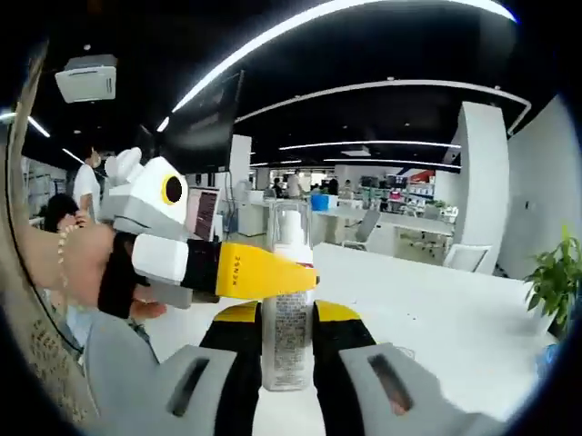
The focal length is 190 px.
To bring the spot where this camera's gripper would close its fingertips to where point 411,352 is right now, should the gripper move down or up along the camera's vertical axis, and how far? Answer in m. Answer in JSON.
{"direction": "down", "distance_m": 0.292}

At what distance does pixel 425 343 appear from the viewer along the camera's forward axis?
337 millimetres

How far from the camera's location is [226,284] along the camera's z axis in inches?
3.19

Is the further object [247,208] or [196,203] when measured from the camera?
[247,208]

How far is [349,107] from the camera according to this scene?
118.54 inches

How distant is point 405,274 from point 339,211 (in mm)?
2417

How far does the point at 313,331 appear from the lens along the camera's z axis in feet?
0.31

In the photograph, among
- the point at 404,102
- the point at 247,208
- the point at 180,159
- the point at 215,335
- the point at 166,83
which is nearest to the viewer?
the point at 215,335

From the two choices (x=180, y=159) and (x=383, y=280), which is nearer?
(x=180, y=159)

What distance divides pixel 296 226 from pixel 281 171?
18.526 ft

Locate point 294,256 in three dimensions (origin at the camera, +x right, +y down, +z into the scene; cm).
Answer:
(0.3, 2.2, 10.7)

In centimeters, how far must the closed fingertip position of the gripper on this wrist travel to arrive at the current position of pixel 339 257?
98.0

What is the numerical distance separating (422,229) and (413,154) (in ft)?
13.78

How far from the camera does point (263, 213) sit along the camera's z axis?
13.241 ft

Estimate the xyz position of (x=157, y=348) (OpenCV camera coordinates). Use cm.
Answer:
(-32.6, 32.6, 30.6)

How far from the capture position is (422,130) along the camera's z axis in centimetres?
316.6

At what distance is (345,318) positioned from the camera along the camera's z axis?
0.08 meters

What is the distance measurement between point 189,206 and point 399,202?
4959 mm

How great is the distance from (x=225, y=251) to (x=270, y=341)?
5.7cm

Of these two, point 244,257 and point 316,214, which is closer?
point 244,257

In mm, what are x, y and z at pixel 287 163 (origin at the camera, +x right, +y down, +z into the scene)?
(-34, -1614, 5583)

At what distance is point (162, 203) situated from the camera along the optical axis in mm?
131

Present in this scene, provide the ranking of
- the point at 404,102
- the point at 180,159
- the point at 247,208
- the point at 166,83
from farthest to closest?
the point at 247,208
the point at 404,102
the point at 166,83
the point at 180,159

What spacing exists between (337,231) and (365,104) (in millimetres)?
2353

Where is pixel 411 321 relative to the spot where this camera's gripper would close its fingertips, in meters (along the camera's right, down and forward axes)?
(0.379, 0.274, 0.323)

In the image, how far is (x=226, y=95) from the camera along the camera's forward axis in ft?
1.69

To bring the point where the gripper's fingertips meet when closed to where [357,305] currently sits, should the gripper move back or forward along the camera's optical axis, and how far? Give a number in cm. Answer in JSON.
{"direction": "forward", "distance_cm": 45.2}
